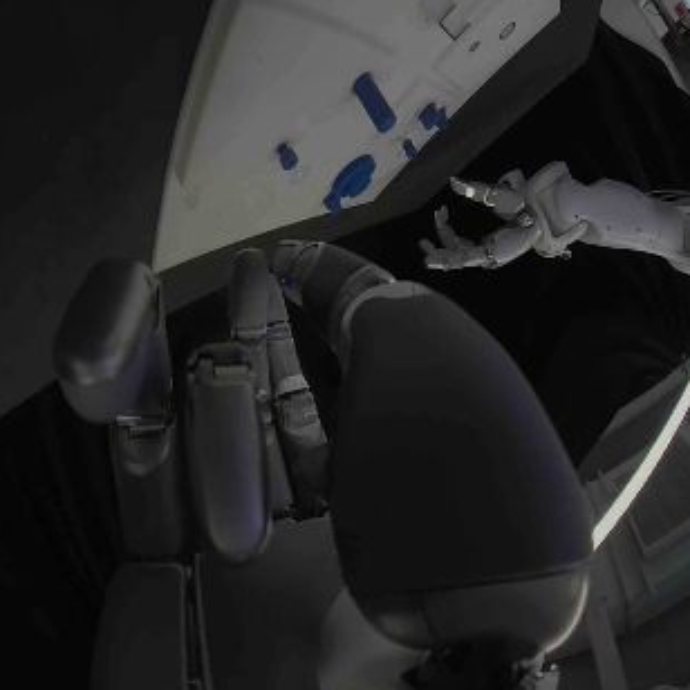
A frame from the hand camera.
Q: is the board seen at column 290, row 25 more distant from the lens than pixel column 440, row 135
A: no
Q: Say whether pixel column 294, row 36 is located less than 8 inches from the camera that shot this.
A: yes
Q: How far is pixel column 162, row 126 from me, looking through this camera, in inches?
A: 5.4 inches
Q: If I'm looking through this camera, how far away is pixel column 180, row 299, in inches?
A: 13.1 inches
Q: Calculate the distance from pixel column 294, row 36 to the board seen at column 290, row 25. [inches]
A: 0.3 inches
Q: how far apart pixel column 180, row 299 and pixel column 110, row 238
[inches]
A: 6.5 inches
